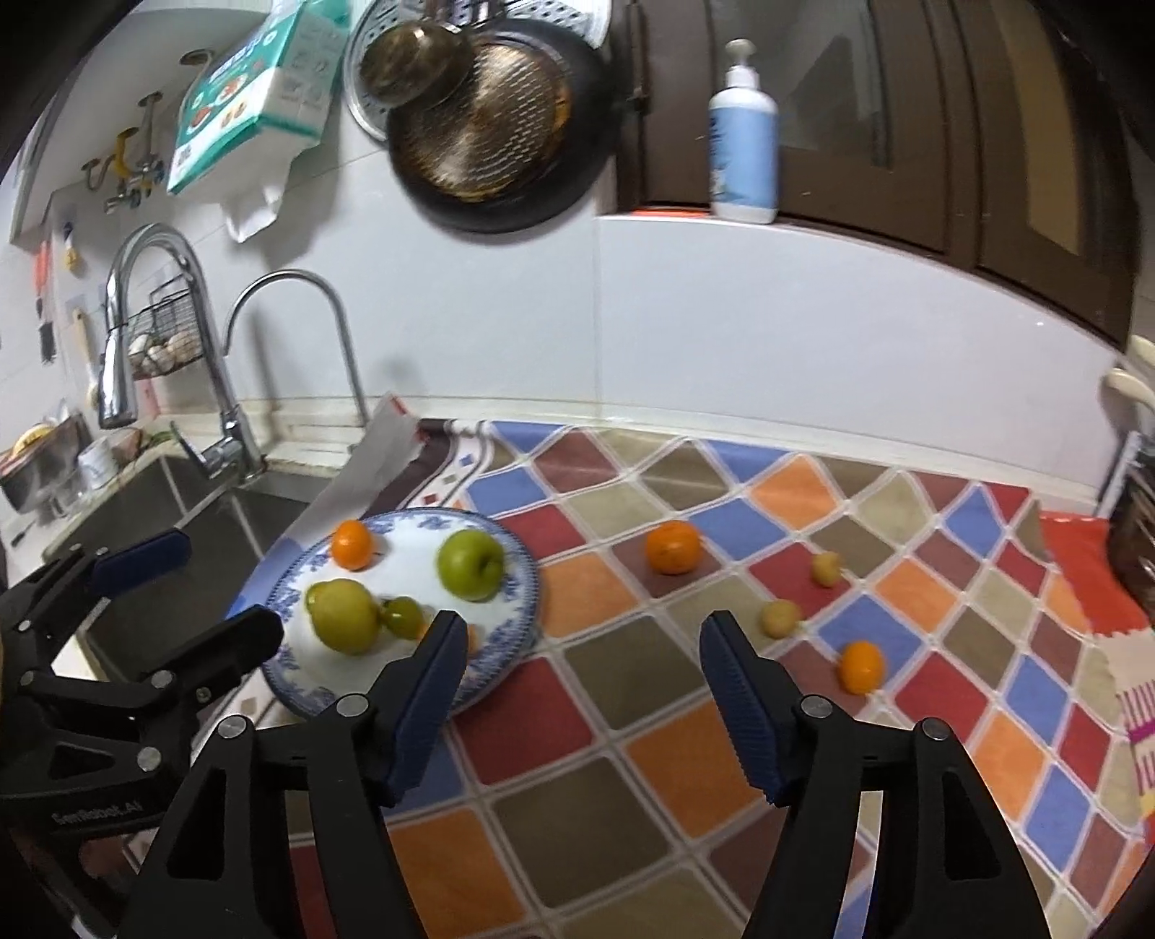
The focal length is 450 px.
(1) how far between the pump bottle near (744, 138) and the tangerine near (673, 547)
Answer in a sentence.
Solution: The distance from the pump bottle to the tangerine is 35.0 centimetres.
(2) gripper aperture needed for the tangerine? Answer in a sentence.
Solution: From the image, the width of the tangerine is estimated at 4.3 centimetres.
